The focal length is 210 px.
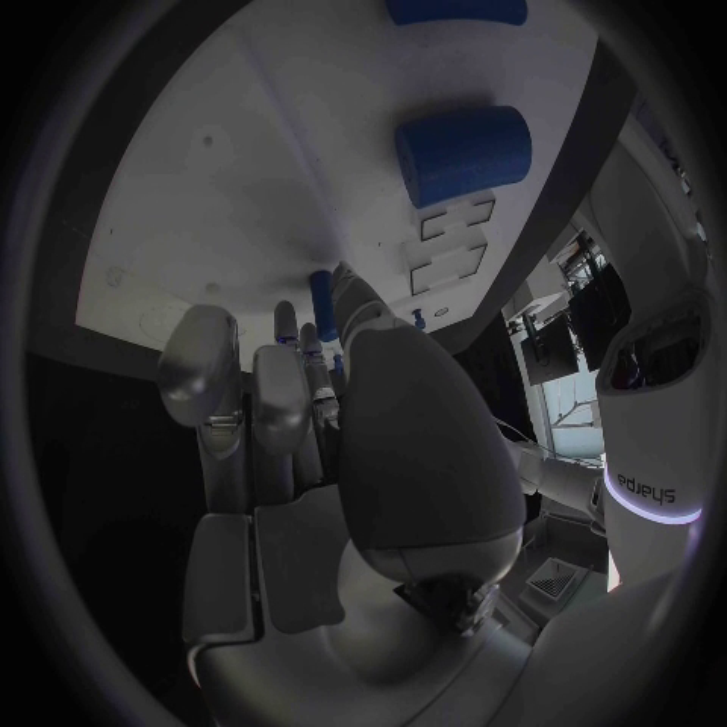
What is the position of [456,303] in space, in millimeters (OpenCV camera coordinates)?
(139, -66, 265)

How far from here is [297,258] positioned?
114 mm

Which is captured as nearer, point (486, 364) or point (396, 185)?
point (396, 185)

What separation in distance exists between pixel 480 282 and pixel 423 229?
168 millimetres

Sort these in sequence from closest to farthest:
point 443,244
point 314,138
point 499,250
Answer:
point 314,138 < point 443,244 < point 499,250

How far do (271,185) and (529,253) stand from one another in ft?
0.973

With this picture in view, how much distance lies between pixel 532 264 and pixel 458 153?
283 mm

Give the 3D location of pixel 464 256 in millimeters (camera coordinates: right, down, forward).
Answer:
(85, -68, 142)

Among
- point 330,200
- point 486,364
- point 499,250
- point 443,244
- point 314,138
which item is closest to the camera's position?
point 314,138

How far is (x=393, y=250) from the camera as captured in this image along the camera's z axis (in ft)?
0.492

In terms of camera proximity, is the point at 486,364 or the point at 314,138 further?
the point at 486,364

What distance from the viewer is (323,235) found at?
0.106 meters

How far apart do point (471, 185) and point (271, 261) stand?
109 millimetres

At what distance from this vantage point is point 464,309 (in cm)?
30.5

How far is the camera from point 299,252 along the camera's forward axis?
11.0 centimetres

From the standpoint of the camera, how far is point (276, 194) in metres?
0.075

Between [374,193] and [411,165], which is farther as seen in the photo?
[374,193]

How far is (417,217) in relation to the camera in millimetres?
114

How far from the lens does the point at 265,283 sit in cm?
12.4

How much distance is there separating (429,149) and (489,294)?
0.985 ft

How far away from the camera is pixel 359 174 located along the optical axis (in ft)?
0.290

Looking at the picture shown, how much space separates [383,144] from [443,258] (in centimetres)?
8.5

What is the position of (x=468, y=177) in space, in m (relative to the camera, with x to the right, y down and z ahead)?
(0.047, -0.062, 0.065)
